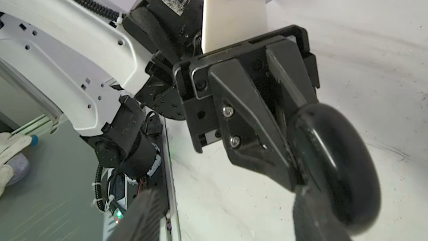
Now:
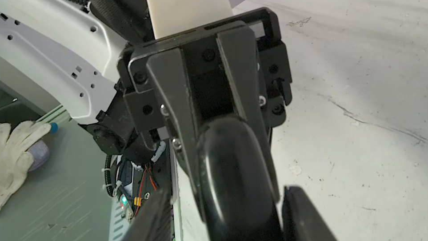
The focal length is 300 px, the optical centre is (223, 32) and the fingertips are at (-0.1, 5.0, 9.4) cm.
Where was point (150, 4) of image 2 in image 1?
[206, 21]
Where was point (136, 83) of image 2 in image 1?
[196, 90]
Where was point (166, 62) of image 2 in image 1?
[229, 70]
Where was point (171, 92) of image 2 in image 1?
[241, 94]
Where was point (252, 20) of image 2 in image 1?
[287, 35]
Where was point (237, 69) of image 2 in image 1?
[292, 73]
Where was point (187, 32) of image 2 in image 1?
[234, 45]
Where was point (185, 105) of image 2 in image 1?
[258, 103]
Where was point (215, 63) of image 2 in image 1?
[262, 71]
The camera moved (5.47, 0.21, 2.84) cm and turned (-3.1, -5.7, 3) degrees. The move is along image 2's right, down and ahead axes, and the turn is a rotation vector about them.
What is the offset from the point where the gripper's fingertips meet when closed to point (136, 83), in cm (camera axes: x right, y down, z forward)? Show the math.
Match in image 1: (196, 90)
Lens distortion: small
With the camera's turn undone = (196, 90) rotated by (3.1, 5.7, -3) degrees = (229, 74)
Parallax in x = 229 - 136 = 93 px
Pixels from centre = 229 - 223 = 6 px
Depth = (focal length × move right - pixels from centre × move ahead) / parallax = (300 × 5.47 - 6 × 2.84) / 93 = (1641 - 17.04) / 93 = 1623.96 / 93 = 17.5 cm
Right of the camera ≈ -5.0 cm
Down from the camera ≈ 2.8 cm
From the fingertips = (right, down, depth) - fingertips = (-5.0, 2.8, 17.5) - (-0.1, 5.0, 9.4) = (-4.9, -2.2, 8.1) cm
Would the fingertips close on that exact spot? no
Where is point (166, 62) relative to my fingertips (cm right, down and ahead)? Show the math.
Match in image 1: (229, 70)
Lens distortion: small
With the camera's turn undone = (229, 70) rotated by (3.1, 5.7, -3) degrees = (260, 53)
Parallax in x = 260 - 166 = 94 px
Pixels from centre = 260 - 223 = 37 px
Depth = (focal length × move right - pixels from centre × move ahead) / parallax = (300 × 5.47 - 37 × 2.84) / 94 = (1641 - 105.08) / 94 = 1535.92 / 94 = 16.3 cm
Right of the camera = (x - centre x) × depth / focal length = (166 - 223) × 16.3 / 300 = -3.1 cm
Down from the camera = (y - centre y) × depth / focal length = (62 - 32) × 16.3 / 300 = 1.6 cm
From the fingertips = (right, down, depth) - fingertips = (-3.1, 1.6, 16.3) - (-0.1, 5.0, 9.4) = (-3.0, -3.4, 6.9) cm
Would the fingertips close on that exact spot? no
